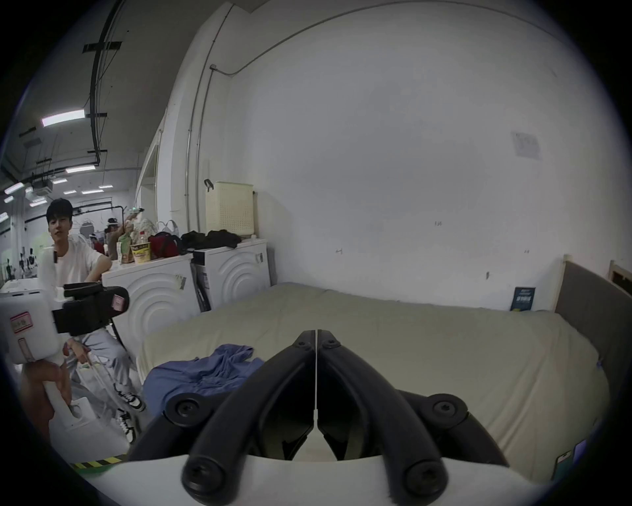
(1) Tell me which of point (320, 154) and point (471, 291) is more distant from the lens. Answer in JSON.
Solution: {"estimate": "point (320, 154)"}
(2) How far does point (360, 203) lie from the point of view of this shot? Report lengths in cm. Roughly is fine. Answer in JSON.
Solution: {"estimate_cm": 116}
(3) How far would I have to move to get from point (360, 203) to point (282, 206) in a straight line? Report lengths in cm. Roughly is fine. Answer in JSON.
Solution: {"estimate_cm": 68}
(4) At what distance from the camera does point (282, 206) appear? Report lengths in cm. Roughly is fine. Answer in JSON.
Solution: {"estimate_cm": 152}
(5) What's farther from the viewpoint: point (241, 297) or point (198, 294)? Answer in JSON.
Solution: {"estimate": "point (241, 297)"}
